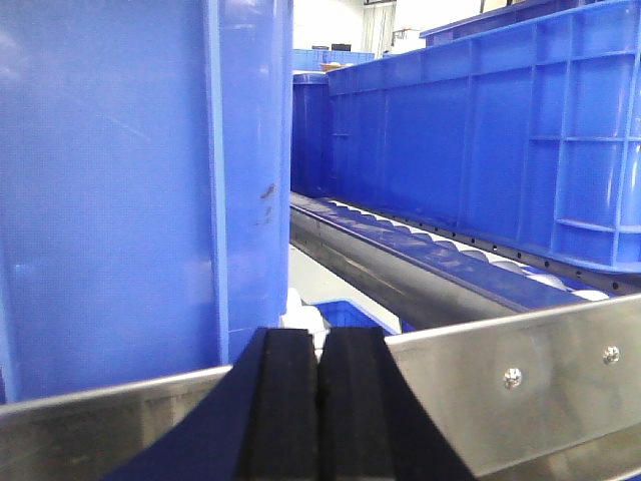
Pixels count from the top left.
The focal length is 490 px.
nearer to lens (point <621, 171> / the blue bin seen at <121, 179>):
The blue bin seen at <121, 179>
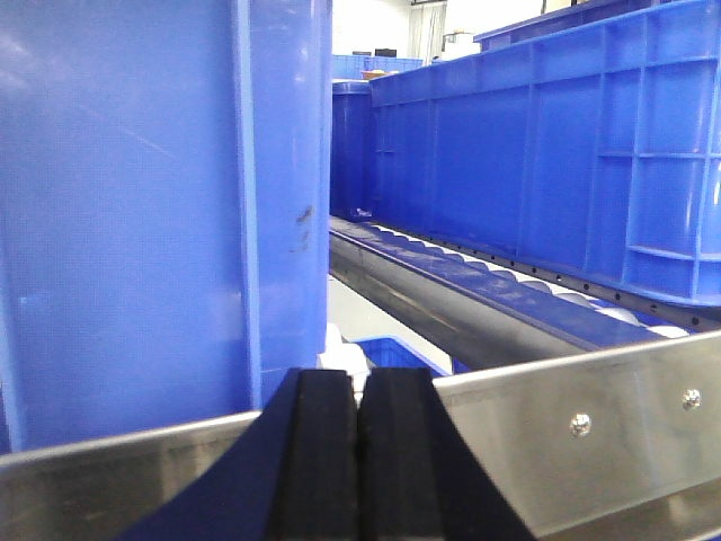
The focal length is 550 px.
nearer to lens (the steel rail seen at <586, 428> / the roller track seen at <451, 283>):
The steel rail
